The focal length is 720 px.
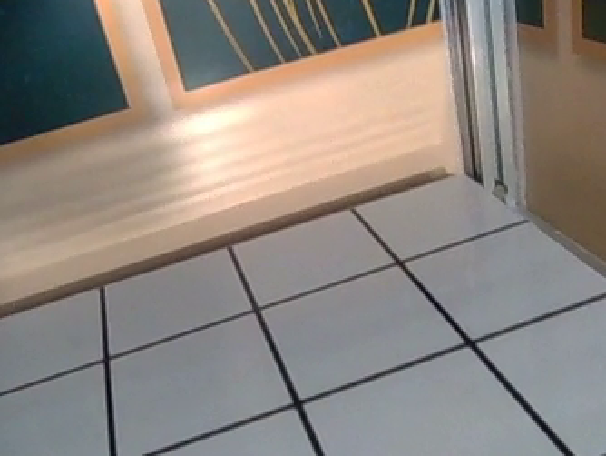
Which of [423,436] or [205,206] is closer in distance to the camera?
[423,436]

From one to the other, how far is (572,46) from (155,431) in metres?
0.364

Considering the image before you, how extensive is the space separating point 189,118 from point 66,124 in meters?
0.090

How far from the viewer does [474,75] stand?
1.869ft

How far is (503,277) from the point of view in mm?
440

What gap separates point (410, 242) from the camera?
0.500m

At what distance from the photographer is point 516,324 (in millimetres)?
399

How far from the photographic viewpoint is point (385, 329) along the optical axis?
0.417m

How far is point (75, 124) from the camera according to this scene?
0.525 m

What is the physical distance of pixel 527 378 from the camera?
1.176ft

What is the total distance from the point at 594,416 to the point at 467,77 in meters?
0.328

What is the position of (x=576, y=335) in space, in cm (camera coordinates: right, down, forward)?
(14.5, 5.7, 38.1)

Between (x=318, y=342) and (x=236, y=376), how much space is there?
0.052m

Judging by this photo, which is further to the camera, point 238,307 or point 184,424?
point 238,307

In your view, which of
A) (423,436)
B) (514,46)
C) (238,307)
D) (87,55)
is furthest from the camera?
(514,46)

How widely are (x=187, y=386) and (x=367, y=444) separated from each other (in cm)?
11.9

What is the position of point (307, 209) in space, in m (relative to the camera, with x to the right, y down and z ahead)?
(0.004, -0.015, 0.597)

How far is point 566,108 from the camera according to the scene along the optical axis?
0.512 metres

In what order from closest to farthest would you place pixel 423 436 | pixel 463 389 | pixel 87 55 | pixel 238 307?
pixel 423 436, pixel 463 389, pixel 238 307, pixel 87 55

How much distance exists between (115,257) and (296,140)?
0.172 meters

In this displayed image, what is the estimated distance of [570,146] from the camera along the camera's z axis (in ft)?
1.700

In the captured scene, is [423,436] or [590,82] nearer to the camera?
[423,436]

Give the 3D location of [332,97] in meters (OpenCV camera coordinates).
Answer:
(0.023, -0.102, 0.571)
